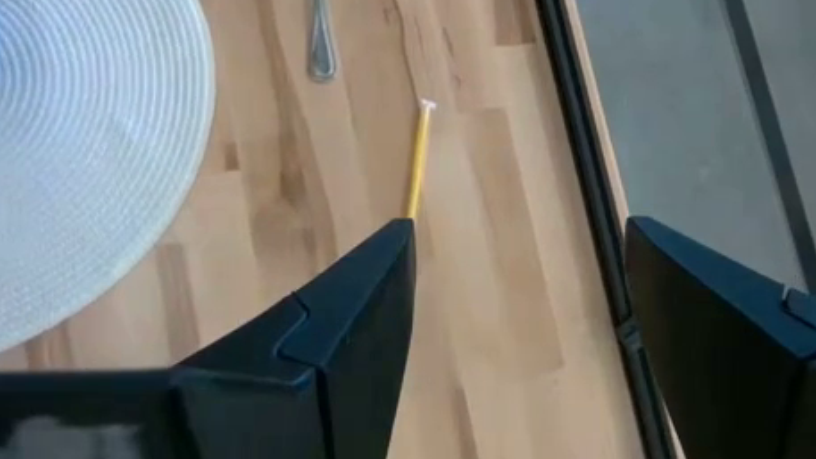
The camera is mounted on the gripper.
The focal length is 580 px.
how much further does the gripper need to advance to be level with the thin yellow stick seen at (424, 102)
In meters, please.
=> Approximately 0.370 meters.
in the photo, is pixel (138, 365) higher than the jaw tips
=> No.
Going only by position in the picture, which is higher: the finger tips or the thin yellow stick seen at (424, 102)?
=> The thin yellow stick seen at (424, 102).
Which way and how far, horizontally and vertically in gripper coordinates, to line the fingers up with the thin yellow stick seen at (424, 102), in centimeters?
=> 5.6 centimeters left, then 7.6 centimeters down.
